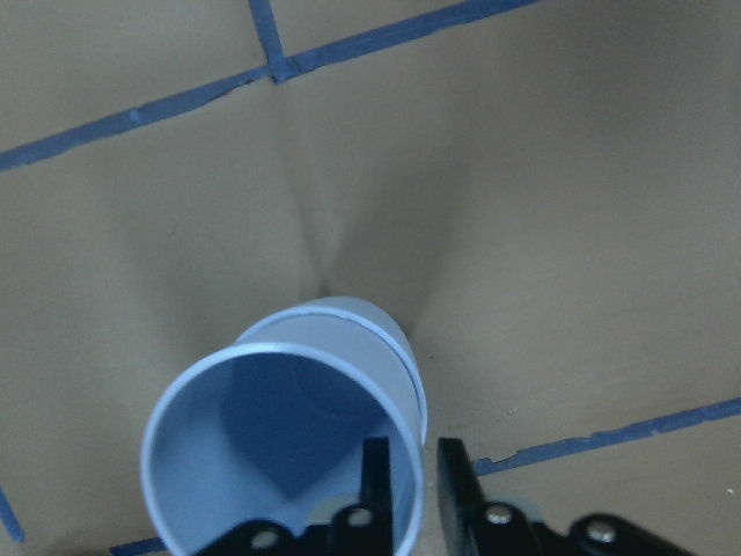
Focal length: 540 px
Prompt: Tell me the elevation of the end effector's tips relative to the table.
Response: 0.135 meters

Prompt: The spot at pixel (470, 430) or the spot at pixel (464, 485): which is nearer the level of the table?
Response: the spot at pixel (470, 430)

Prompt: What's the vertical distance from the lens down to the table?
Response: 0.279 meters

